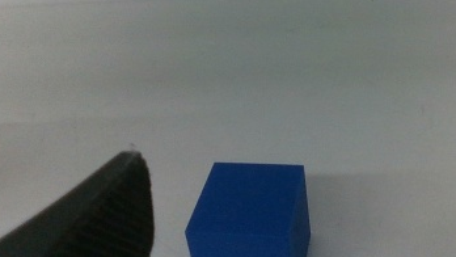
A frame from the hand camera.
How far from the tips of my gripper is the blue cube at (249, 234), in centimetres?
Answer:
16.8 centimetres
